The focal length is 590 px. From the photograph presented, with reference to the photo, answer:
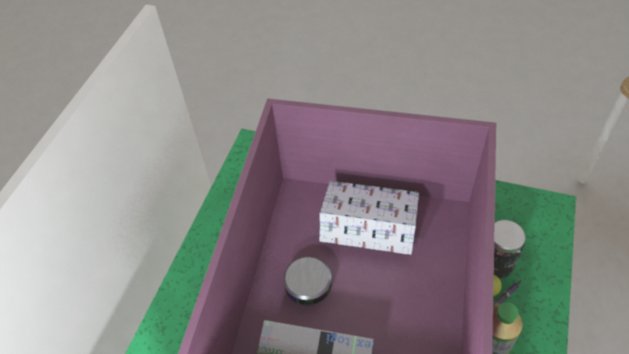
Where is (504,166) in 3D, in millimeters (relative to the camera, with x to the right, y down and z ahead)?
(699, -40, 2181)

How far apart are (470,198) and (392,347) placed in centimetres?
33.3

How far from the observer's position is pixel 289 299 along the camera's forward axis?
105.4cm

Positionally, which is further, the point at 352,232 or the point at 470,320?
the point at 352,232

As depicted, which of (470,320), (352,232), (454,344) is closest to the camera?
(470,320)

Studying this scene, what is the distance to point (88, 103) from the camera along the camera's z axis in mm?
991

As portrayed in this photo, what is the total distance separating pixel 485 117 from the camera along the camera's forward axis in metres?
2.334

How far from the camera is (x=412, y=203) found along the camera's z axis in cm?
107.7

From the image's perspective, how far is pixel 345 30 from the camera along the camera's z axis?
8.882 feet

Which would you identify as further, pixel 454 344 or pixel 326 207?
pixel 326 207

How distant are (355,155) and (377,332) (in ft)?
1.072

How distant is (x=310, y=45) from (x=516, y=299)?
184.7 cm

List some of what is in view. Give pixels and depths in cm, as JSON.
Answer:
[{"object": "bottle", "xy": [505, 329], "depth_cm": 90.1}, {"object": "jar", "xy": [507, 247], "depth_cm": 98.4}, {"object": "box", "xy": [312, 351], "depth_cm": 91.8}, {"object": "can", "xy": [307, 281], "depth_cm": 103.5}]

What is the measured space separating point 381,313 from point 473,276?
17.6cm

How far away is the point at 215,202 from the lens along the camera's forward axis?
1.198 meters

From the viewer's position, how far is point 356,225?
1054 millimetres

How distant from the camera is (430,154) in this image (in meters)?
1.076

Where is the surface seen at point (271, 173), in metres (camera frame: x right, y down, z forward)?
(-0.081, -0.006, 1.118)
